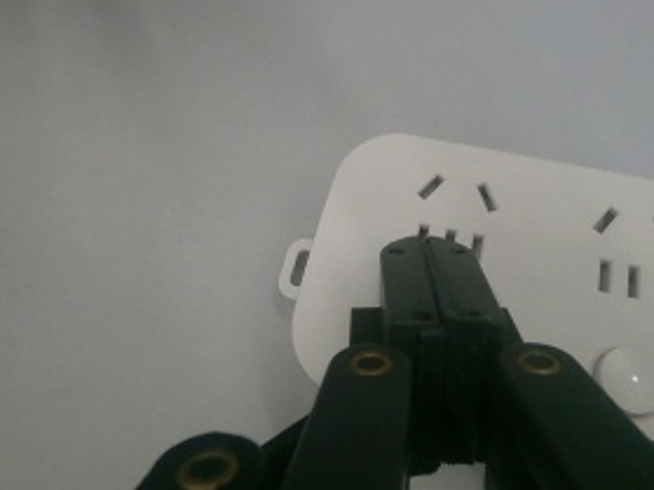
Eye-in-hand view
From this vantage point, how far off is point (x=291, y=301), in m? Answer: approximately 0.15 m
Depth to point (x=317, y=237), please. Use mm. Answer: approximately 121 mm
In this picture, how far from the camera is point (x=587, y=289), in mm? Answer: approximately 109 mm
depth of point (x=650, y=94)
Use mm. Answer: approximately 165 mm
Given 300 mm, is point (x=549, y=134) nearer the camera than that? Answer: yes
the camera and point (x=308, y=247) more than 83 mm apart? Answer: yes
